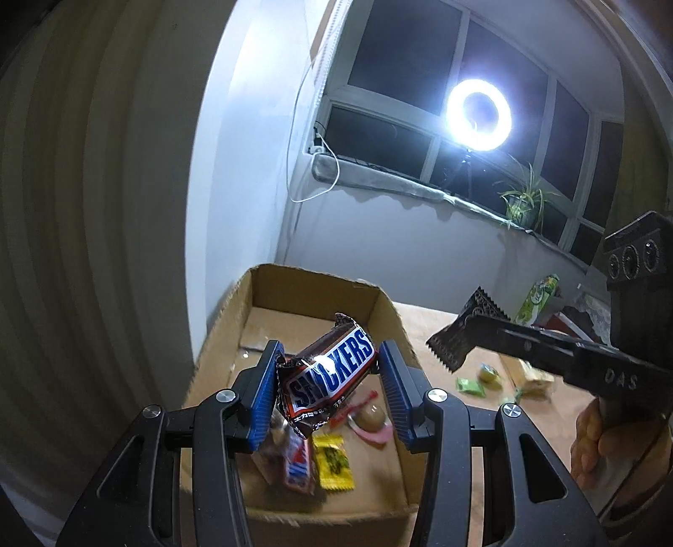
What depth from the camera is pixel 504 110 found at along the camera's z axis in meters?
0.634

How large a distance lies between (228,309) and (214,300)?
0.017 meters

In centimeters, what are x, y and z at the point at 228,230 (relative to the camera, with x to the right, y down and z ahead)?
(-9.0, -4.3, 20.9)

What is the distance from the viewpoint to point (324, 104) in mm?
1223

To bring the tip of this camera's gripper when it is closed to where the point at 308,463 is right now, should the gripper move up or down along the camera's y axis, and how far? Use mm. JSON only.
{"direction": "down", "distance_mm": 89}

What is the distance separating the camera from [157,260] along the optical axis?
0.371 ft

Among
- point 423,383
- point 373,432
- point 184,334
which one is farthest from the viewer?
point 373,432

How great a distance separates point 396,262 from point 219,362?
738mm

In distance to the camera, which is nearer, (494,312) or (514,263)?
(494,312)

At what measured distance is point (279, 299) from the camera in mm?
321

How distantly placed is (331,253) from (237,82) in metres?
0.714

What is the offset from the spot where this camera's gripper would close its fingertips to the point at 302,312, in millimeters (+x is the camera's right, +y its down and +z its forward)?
(-38, 7, 199)

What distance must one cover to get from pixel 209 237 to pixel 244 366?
13.5 cm

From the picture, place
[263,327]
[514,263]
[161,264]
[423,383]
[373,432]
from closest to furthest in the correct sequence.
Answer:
[423,383] < [161,264] < [373,432] < [263,327] < [514,263]

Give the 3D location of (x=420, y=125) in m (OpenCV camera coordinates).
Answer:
(0.534, -0.931, 1.294)

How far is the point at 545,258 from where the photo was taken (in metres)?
0.881

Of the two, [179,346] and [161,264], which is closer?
[161,264]

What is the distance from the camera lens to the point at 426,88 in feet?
3.858

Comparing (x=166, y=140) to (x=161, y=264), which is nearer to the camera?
(x=166, y=140)

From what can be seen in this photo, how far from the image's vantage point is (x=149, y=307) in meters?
0.127

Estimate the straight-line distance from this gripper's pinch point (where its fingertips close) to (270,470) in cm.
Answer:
10.6

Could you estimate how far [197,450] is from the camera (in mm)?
50

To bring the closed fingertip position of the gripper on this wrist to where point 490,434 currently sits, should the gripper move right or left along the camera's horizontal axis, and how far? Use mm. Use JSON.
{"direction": "right", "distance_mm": 52}

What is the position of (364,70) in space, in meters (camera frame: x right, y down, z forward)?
(0.193, -1.216, 1.132)

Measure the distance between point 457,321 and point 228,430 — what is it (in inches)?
5.00

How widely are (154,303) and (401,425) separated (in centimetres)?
14.1

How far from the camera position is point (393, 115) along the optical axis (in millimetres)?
1274
